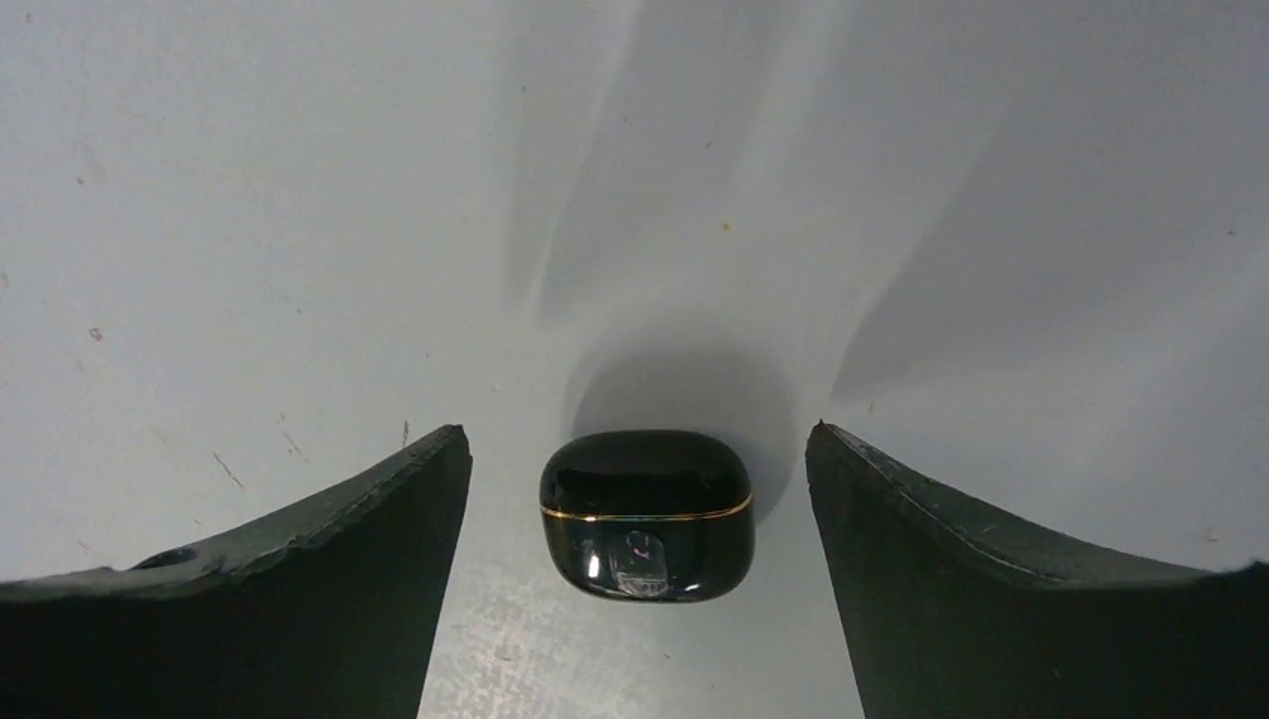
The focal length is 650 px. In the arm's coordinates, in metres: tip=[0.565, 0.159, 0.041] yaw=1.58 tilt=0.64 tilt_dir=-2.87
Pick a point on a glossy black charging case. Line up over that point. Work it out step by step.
Glossy black charging case: pixel (645, 490)
Going straight down, the gripper lands at: (646, 419)
Error right in the image ≈ 0.003 m
Error up in the image ≈ -0.011 m
Image right, in the arm's axes = (cos(yaw), sin(yaw)) = (cos(1.58), sin(1.58)) = (-0.009, 1.000)
Image up, in the arm's axes = (-sin(yaw), cos(yaw)) = (-1.000, -0.009)
Move = error right · image right + error up · image up = 0.003 · (-0.009, 1.000) + (-0.011) · (-1.000, -0.009) = (0.011, 0.003) m
Goal = tip + move = (0.565, 0.159) + (0.011, 0.003) = (0.576, 0.162) m
Length of the move = √(0.011² + 0.003²) = 0.011 m
Already lined up (within 0.02 m)? 0.011 < 0.02, so yes
